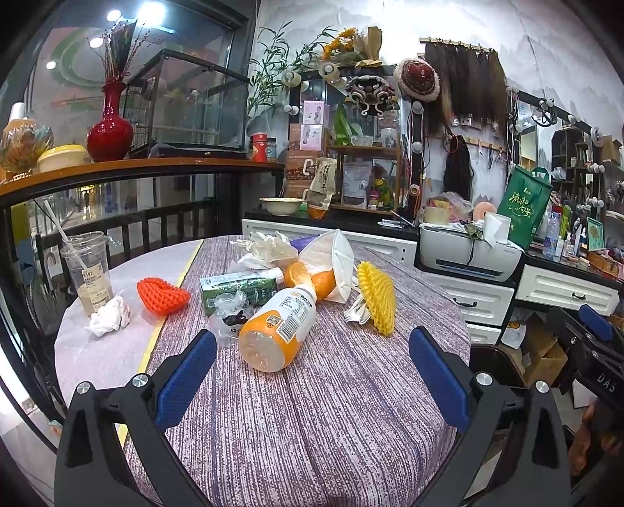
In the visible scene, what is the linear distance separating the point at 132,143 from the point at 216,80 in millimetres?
631

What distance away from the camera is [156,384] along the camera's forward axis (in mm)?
64

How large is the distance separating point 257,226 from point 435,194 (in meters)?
0.888

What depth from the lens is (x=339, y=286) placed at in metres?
0.353

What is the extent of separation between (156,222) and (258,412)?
1465mm

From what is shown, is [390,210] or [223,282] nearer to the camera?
[223,282]

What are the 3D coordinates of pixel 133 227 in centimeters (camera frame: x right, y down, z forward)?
(-105.1, -20.2, 110.5)

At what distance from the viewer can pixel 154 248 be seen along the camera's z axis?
1.276 metres

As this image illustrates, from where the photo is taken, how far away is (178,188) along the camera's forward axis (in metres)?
1.382

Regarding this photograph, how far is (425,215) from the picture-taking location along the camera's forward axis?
850 millimetres

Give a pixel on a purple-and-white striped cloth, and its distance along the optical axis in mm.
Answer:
(312, 421), 177 mm

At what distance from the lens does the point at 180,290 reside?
0.329m

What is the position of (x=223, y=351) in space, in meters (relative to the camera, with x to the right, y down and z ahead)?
(-0.107, 0.107, 0.260)

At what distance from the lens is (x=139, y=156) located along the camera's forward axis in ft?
2.348

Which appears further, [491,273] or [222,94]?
[222,94]

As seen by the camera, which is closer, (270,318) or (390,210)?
(270,318)

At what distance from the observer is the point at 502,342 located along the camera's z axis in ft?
2.853

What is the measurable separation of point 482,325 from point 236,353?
0.970m
